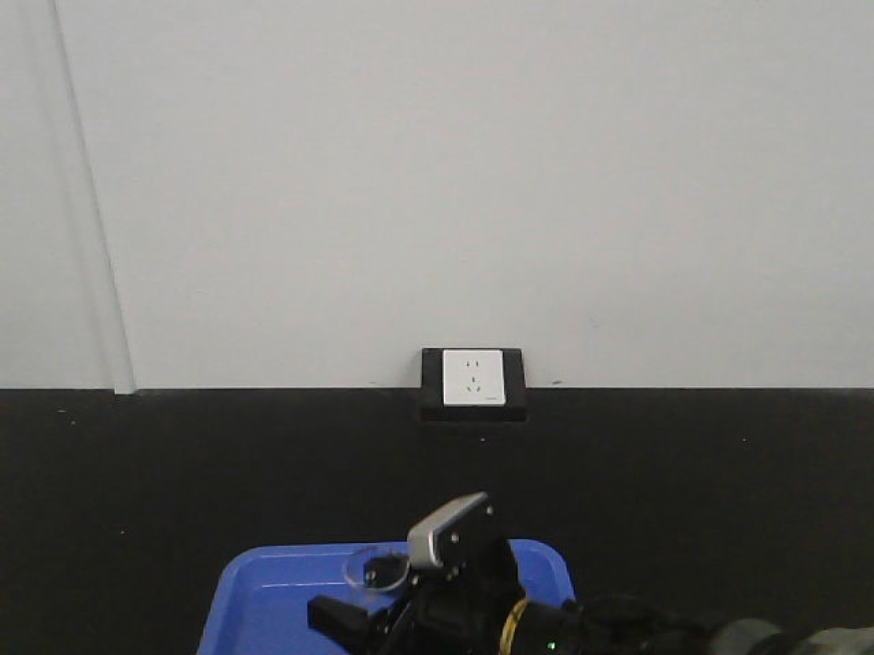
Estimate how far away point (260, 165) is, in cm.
87.0
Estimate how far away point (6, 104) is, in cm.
82.7
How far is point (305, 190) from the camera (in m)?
0.880
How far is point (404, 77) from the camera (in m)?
0.825
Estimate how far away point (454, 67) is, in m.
0.821
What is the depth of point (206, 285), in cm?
93.9
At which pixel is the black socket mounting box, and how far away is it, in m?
(433, 407), 0.921 m
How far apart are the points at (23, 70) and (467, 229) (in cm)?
57.6
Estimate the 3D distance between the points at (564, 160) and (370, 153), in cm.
25.1
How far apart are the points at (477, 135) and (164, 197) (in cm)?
42.0
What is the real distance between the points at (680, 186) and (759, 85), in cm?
14.9
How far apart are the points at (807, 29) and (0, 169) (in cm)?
101.2
